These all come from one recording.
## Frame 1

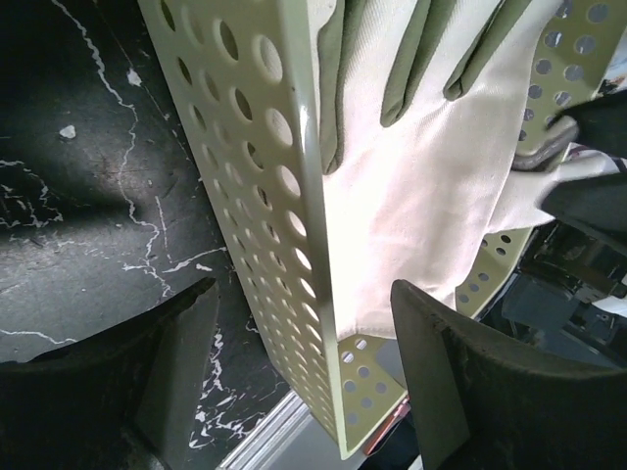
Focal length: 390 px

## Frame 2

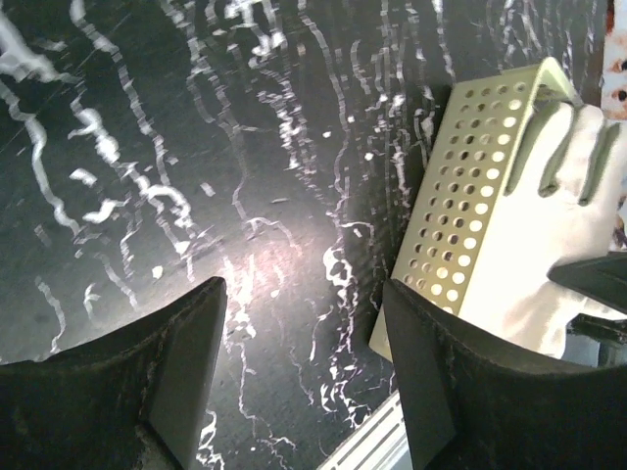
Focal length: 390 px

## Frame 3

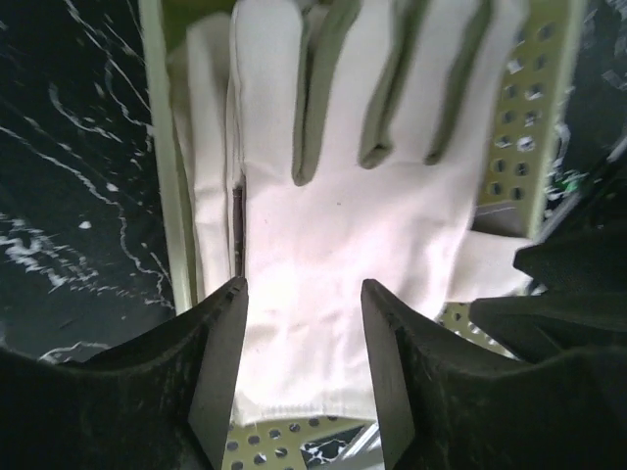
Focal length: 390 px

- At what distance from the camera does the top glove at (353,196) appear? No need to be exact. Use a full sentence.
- Looking through the camera, the top glove at (353,196) is about 206 mm away.
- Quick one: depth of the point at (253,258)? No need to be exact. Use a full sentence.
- The point at (253,258) has a depth from the camera of 209 mm.
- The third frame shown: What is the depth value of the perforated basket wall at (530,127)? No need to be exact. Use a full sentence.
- The distance from the camera to the perforated basket wall at (530,127) comes out to 222 mm.
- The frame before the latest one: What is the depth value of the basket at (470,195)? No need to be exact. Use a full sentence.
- The distance from the camera to the basket at (470,195) is 321 mm.
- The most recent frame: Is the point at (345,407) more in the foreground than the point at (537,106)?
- No
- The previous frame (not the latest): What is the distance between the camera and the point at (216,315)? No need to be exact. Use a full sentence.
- The point at (216,315) appears at a camera distance of 134 mm.
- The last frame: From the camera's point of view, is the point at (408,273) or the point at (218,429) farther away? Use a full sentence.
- Between the point at (218,429) and the point at (408,273), the greater distance from the camera belongs to the point at (408,273).
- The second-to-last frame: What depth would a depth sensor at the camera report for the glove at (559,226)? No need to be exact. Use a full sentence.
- The estimated depth of the glove at (559,226) from the camera is 346 mm.
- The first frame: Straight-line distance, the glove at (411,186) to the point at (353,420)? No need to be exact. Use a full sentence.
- Between the glove at (411,186) and the point at (353,420), the distance is 162 mm.
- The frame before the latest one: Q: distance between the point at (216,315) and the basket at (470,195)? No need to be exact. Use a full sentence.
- The actual distance between the point at (216,315) and the basket at (470,195) is close to 260 mm.
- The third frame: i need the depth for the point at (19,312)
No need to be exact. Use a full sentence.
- The point at (19,312) lies at roughly 220 mm from the camera.
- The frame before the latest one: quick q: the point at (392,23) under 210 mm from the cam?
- No
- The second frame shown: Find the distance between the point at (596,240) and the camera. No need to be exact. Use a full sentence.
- Along the camera's viewing axis, the point at (596,240) is 343 mm out.
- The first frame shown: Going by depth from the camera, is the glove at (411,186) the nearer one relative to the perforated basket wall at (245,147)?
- No
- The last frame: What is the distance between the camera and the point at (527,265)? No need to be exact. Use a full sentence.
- Along the camera's viewing axis, the point at (527,265) is 189 mm out.
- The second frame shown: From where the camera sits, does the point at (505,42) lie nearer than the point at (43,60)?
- No
